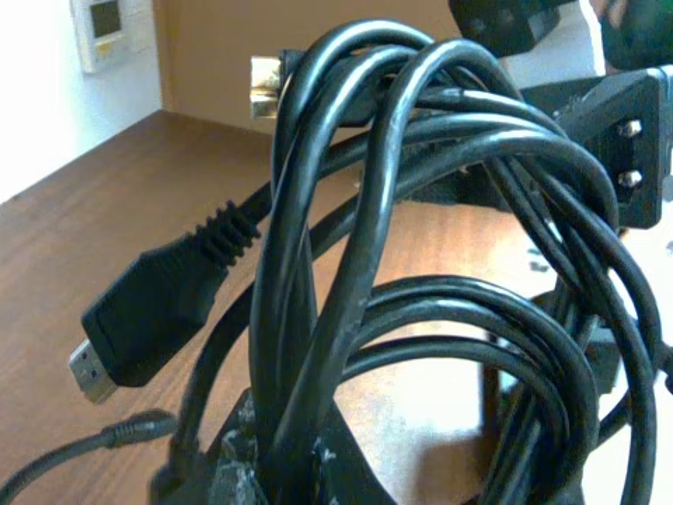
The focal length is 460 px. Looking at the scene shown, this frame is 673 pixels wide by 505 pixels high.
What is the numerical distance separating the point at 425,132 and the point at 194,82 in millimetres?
1012

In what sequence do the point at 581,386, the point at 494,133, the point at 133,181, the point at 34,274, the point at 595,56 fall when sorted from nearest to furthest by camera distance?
the point at 494,133
the point at 581,386
the point at 595,56
the point at 34,274
the point at 133,181

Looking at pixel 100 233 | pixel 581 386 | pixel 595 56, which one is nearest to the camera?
pixel 581 386

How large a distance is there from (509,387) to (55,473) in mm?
449

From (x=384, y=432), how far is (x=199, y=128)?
2.513ft

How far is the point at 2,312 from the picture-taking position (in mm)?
498

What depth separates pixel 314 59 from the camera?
88mm

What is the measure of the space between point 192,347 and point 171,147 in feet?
1.699

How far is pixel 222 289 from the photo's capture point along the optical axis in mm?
593

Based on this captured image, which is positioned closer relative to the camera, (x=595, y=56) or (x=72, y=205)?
(x=595, y=56)

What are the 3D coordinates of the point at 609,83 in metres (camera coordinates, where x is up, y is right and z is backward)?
(0.072, 0.115, -0.203)

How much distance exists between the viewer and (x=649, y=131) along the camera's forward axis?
0.658ft

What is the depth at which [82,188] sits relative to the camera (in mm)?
723

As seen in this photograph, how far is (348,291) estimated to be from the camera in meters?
0.076

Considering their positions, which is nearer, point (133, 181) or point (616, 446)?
point (616, 446)

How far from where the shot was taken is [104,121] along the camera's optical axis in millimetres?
846

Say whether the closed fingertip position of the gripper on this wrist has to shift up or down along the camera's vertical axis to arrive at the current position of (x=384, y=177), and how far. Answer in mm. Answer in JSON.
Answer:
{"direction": "up", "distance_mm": 47}

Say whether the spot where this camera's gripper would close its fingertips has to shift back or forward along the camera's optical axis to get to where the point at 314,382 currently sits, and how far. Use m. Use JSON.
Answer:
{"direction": "back", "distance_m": 0.019}

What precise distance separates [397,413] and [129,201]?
52.9cm

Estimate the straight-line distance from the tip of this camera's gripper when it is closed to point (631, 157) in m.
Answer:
0.191

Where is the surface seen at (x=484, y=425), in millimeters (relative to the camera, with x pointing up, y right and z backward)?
(-184, 156, -498)

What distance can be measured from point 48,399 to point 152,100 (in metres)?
0.755

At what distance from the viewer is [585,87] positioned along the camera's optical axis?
216 millimetres

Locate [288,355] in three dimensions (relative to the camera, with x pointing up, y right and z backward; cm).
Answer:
(-2.0, -0.9, -8.6)

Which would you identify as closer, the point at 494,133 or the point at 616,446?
the point at 494,133

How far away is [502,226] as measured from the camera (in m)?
0.839

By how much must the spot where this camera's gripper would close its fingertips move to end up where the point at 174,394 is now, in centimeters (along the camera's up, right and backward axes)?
(-11.3, -15.8, -36.2)
